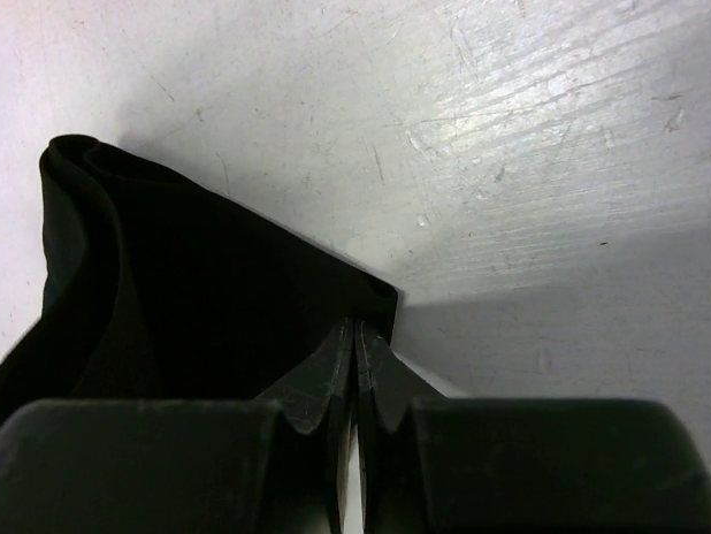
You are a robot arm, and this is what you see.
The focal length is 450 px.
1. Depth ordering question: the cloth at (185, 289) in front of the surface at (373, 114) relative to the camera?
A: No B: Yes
A: No
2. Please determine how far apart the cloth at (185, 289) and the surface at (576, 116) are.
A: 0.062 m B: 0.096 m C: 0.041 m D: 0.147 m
D: 0.147 m
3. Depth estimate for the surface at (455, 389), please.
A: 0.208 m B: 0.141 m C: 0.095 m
B: 0.141 m
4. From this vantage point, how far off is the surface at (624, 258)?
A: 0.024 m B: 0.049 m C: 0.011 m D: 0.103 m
D: 0.103 m
